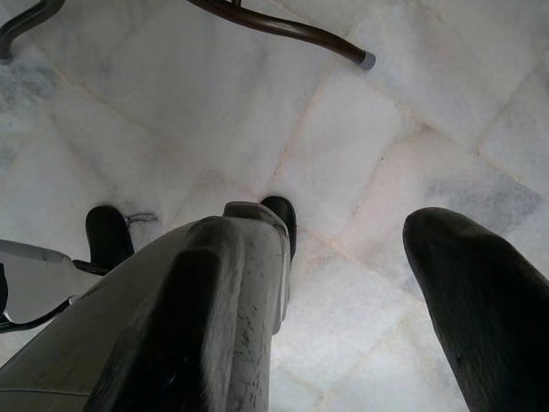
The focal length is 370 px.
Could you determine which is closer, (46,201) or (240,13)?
(240,13)

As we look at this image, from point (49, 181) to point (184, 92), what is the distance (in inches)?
11.43

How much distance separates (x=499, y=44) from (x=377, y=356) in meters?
0.549

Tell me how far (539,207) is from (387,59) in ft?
1.134

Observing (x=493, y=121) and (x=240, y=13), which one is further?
(x=493, y=121)

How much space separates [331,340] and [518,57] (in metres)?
0.553

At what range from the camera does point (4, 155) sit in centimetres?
65.3

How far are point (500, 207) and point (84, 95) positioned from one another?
0.725 m

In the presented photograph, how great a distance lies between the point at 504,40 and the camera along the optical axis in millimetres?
578

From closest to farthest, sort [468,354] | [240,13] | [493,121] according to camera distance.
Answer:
[468,354] < [240,13] < [493,121]

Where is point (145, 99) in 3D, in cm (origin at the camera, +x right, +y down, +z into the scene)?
(-22.0, -18.2, 62.5)

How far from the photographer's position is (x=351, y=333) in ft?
2.054

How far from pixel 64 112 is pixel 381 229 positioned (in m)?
0.579

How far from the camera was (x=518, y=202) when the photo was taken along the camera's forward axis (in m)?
0.595

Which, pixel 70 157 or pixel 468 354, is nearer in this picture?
pixel 468 354

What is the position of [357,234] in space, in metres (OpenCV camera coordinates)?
(0.138, 0.048, 0.613)

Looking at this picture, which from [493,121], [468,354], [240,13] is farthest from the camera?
[493,121]

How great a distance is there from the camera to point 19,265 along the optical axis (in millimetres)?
369

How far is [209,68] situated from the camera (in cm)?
61.2

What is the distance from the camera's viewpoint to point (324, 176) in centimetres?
60.9

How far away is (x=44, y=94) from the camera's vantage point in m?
0.637

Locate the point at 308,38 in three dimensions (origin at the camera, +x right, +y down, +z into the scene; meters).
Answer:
(0.047, -0.233, 0.510)

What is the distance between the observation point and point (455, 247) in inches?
3.05
